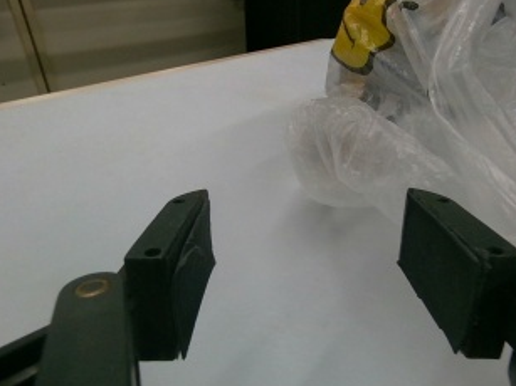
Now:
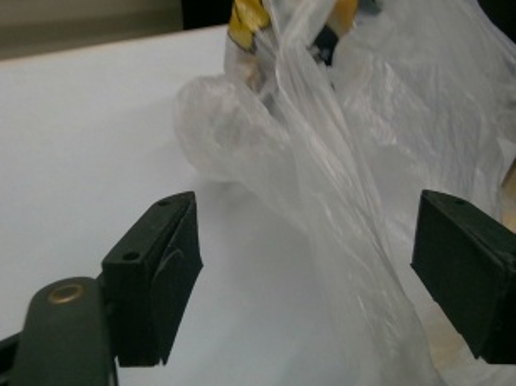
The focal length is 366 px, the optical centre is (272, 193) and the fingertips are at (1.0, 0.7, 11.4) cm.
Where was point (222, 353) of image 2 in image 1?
out of view
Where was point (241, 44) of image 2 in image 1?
[348, 64]
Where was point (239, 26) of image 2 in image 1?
[350, 45]
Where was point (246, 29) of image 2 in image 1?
[360, 48]
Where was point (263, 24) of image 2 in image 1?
[382, 43]
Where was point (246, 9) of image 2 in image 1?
[358, 28]
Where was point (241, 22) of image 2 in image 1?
[353, 42]
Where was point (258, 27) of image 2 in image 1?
[375, 47]
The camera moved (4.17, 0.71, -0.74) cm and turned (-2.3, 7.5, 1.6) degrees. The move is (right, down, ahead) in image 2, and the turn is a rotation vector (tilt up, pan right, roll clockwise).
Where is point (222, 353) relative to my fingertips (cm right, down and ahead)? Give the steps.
Same point in image 1: out of view, so can't triangulate
Depth ≈ 18.6 cm
Right of the camera = (x − centre x) × depth / focal length = (222 − 272) × 18.6 / 366 = -2.5 cm
Down from the camera = (y − centre y) × depth / focal length = (353 − 193) × 18.6 / 366 = 8.1 cm
Offset = (right, down, depth) − fingertips = (-2.5, 8.1, 18.6) − (1.0, 0.7, 11.4) = (-3.5, 7.4, 7.2) cm
Between the fingers? no
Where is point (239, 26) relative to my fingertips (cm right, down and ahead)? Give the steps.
Same point in image 1: (350, 45)
Lens distortion: small
With the camera's turn undone = (350, 45) rotated by (2.3, -7.5, -1.6) degrees = (298, 29)
Disparity in x = 298 − 239 = 59 px
Pixels from centre = 298 − 272 = 26 px
Depth = (focal length × move right − pixels from centre × move ahead) / disparity = (366 × 4.17 − 26 × (-0.74)) / 59 = (1526.22 − (-19.24)) / 59 = 1545.46 / 59 = 26.2 cm
Right of the camera = (x − centre x) × depth / focal length = (239 − 272) × 26.2 / 366 = -2.4 cm
Down from the camera = (y − centre y) × depth / focal length = (26 − 193) × 26.2 / 366 = -12.0 cm
Offset = (right, down, depth) − fingertips = (-2.4, -12.0, 26.2) − (1.0, 0.7, 11.4) = (-3.4, -12.7, 14.8) cm
Between the fingers? no
